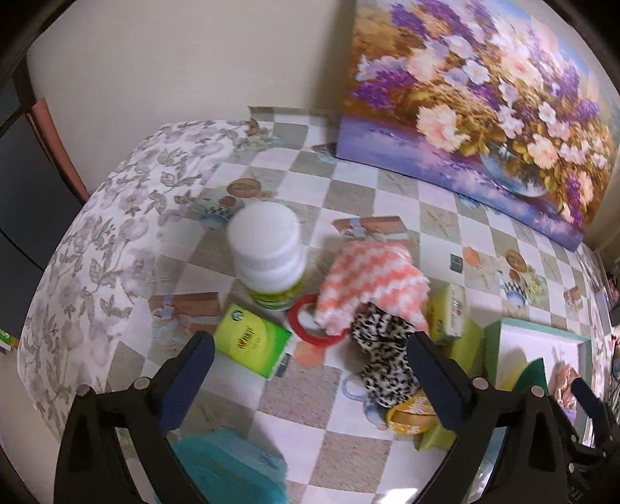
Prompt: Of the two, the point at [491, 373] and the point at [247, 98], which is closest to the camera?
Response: the point at [491, 373]

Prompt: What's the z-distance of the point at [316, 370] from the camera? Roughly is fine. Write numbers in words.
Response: eight inches

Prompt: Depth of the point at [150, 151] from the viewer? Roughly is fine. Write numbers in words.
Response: sixteen inches

